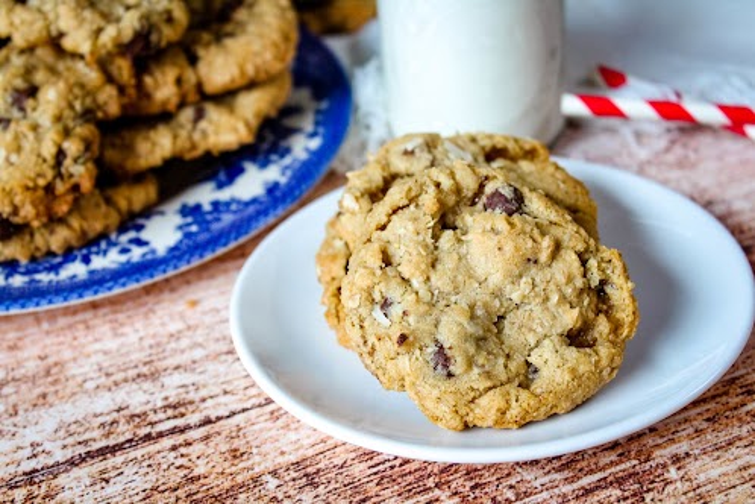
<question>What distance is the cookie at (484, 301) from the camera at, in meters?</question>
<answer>approx. 0.339 m</answer>
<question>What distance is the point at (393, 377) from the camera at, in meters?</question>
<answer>approx. 0.335 m</answer>
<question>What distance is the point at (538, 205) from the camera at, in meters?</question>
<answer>approx. 0.356 m</answer>
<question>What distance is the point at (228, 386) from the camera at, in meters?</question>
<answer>approx. 0.389 m</answer>
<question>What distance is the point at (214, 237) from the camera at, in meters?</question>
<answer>approx. 0.438 m</answer>
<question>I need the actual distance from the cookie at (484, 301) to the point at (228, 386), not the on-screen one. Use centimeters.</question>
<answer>approx. 9.0 cm</answer>
